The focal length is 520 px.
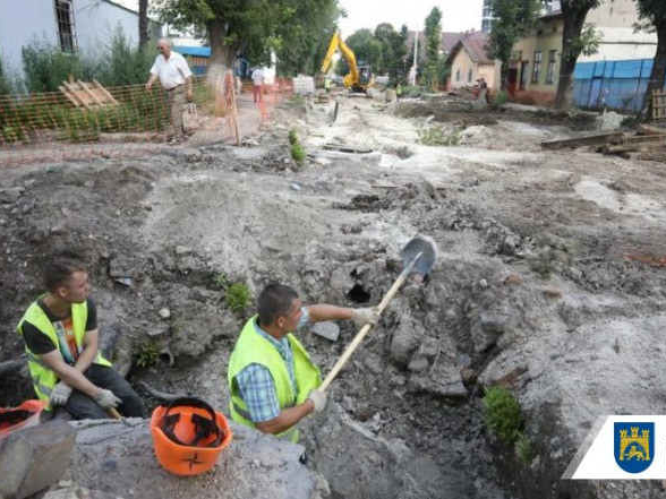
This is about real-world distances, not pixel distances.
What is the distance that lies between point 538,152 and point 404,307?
32.1ft

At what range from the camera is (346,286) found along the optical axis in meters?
5.28

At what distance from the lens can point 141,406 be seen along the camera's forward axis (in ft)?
12.2

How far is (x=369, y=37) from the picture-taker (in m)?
75.4

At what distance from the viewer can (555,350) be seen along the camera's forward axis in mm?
3711

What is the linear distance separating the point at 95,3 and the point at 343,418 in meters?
14.8

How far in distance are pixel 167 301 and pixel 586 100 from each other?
26905 millimetres

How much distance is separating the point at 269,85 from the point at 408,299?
20.9 m

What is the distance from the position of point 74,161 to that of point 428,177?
604 cm

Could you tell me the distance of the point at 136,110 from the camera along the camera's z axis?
33.9 feet

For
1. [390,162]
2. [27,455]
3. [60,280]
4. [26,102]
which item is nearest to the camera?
[27,455]

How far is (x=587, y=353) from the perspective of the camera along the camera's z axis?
349cm

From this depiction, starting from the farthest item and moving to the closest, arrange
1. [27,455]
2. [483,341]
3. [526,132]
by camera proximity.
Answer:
[526,132] → [483,341] → [27,455]

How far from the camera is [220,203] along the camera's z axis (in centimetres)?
600

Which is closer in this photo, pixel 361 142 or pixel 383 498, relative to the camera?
pixel 383 498

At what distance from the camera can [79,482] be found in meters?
2.09

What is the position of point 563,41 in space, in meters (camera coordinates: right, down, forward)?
(9.47, -8.57, 21.21)

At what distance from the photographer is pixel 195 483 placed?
2155 mm

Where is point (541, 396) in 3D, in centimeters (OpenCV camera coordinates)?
(133, 93, 328)

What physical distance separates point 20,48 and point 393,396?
37.4 feet

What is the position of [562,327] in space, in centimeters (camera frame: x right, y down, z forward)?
(181, 62, 406)

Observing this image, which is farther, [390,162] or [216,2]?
[216,2]
